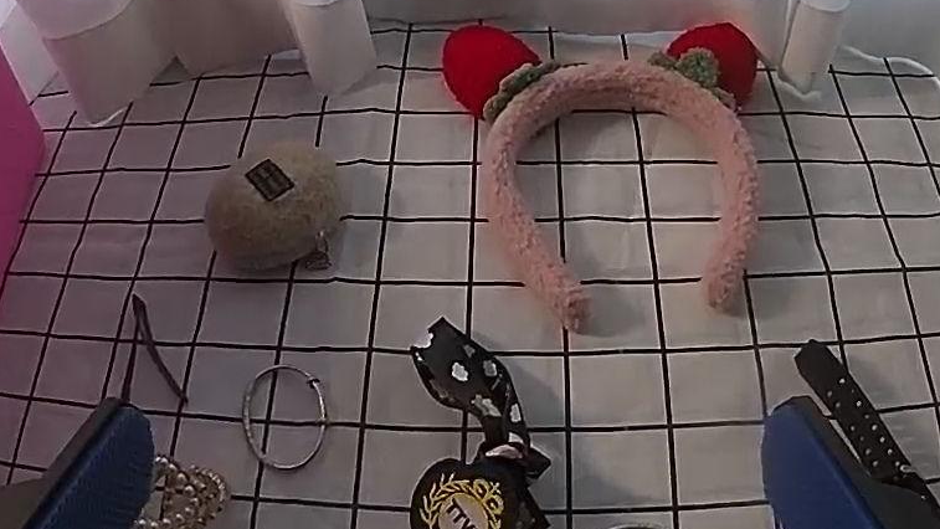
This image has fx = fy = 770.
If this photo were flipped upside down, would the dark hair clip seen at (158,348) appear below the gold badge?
yes
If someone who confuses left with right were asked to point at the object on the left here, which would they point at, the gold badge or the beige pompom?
the gold badge
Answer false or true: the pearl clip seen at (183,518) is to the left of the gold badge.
true
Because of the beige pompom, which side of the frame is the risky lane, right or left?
left
